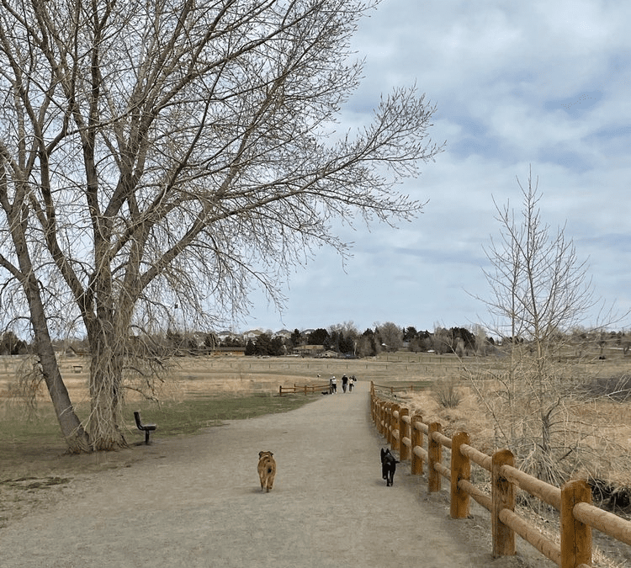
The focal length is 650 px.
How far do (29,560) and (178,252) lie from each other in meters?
7.49

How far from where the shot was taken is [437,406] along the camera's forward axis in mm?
32562

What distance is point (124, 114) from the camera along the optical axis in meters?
11.4

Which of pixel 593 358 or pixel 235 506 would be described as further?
pixel 593 358

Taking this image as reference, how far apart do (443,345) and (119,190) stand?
7.91 m

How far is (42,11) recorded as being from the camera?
11.7 metres

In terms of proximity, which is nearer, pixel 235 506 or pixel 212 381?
pixel 235 506

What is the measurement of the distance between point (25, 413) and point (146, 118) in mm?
7360

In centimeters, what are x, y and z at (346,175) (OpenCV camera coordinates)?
(72, -253, 1526)

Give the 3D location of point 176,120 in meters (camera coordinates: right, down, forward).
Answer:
(-2.93, -3.43, 13.75)

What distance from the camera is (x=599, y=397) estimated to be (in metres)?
12.0

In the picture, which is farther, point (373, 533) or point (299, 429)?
point (299, 429)

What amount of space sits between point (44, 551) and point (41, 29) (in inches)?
368

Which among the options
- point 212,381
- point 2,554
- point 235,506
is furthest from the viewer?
point 212,381

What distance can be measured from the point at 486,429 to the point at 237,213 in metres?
9.44

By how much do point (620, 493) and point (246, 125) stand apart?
37.3 feet

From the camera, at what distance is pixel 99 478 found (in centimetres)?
1170

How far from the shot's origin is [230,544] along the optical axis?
6836mm

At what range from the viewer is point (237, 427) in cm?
2116

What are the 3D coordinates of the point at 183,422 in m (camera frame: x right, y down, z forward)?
(-4.65, 4.90, 23.09)

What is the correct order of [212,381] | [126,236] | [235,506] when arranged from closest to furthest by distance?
[235,506] → [126,236] → [212,381]

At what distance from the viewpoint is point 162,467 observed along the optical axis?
42.2 ft

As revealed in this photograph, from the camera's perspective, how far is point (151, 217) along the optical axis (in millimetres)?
12102
